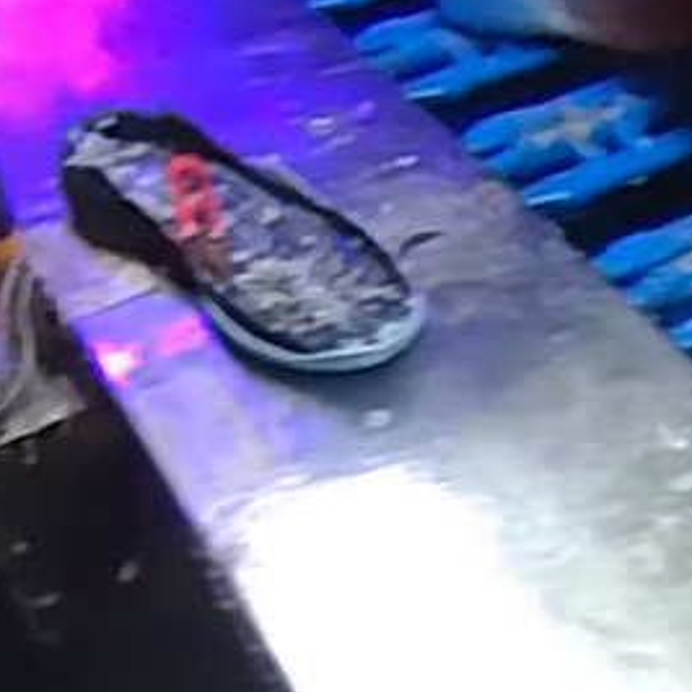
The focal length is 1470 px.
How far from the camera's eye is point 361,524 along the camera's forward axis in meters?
0.650

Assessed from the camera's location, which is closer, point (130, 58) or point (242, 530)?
point (242, 530)

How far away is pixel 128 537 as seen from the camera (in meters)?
0.830

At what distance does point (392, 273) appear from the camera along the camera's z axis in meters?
0.750

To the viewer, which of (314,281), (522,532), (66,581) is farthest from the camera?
(66,581)

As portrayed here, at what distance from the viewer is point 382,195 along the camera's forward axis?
81.3 cm

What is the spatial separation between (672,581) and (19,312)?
0.397 m

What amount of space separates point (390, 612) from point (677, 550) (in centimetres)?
12.4

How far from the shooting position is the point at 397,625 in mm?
626

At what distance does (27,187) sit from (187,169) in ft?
0.359

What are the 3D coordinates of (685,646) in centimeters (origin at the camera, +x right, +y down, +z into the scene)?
(13.3, 11.7, 57.9)

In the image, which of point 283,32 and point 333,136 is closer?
point 333,136

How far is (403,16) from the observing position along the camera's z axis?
3.388 feet

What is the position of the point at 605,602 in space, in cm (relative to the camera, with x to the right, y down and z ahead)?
(10.5, 10.4, 60.0)

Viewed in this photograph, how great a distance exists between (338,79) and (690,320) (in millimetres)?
285

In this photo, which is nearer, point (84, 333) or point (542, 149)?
point (84, 333)

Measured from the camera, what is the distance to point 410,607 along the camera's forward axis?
0.629 meters

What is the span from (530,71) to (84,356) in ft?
1.263

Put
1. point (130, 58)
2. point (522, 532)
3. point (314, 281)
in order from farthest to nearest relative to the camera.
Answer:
1. point (130, 58)
2. point (314, 281)
3. point (522, 532)

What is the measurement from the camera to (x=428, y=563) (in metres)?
0.634

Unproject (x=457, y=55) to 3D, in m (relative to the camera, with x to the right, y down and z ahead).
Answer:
(0.076, -0.198, 0.994)

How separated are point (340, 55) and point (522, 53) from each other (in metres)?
0.127

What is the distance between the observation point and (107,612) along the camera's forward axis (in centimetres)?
87.9
